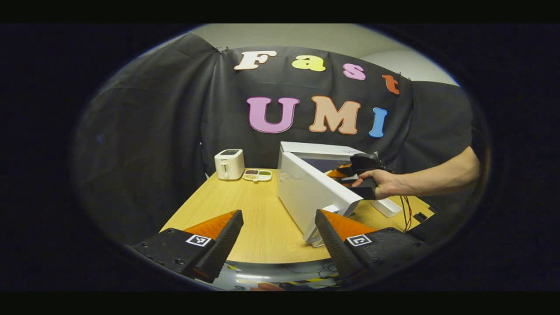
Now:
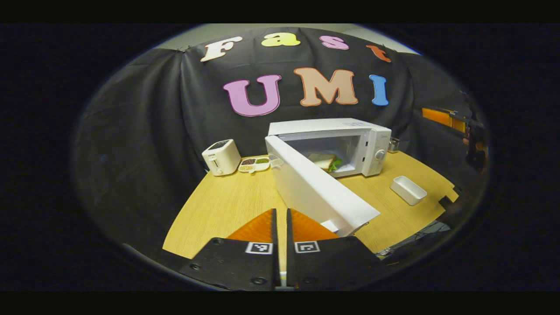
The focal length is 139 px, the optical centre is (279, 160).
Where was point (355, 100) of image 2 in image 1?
[354, 131]
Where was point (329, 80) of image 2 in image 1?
[338, 110]
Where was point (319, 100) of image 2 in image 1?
[325, 128]
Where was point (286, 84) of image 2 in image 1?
[302, 109]
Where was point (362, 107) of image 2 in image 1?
[359, 137]
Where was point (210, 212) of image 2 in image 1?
[215, 208]
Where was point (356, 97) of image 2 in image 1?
[356, 128]
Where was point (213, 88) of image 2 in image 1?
[237, 98]
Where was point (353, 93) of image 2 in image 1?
[354, 124]
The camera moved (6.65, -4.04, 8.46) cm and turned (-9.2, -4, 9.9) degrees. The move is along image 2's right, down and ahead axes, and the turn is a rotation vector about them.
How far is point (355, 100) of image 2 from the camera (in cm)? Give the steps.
In image 1: (354, 131)
Lens distortion: too large to triangulate
Depth by eye: about 62.6 cm
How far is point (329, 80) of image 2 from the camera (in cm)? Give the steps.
In image 1: (338, 110)
Lens distortion: too large to triangulate
Depth by eye: about 56.6 cm
